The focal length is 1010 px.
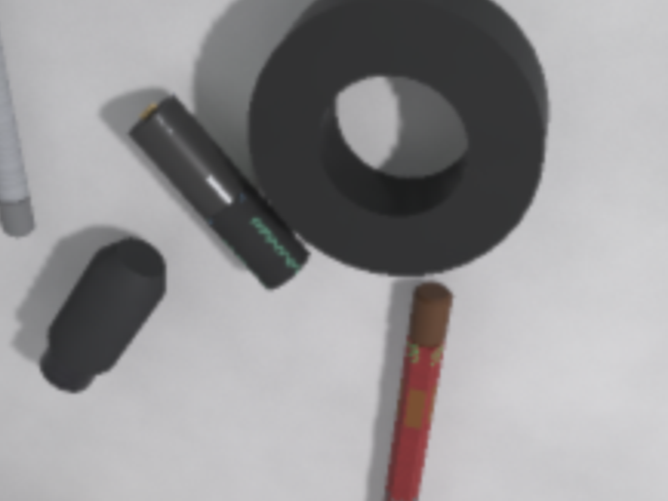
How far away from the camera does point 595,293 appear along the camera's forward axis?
0.797 feet

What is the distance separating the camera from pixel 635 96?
217 mm

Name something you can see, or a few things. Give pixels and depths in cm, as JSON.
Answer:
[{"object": "pencil", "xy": [407, 453], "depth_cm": 27.0}, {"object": "plug", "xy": [103, 315], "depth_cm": 25.3}, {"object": "battery", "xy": [220, 192], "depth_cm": 23.6}]

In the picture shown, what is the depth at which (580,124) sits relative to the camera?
22.2cm

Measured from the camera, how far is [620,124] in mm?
220
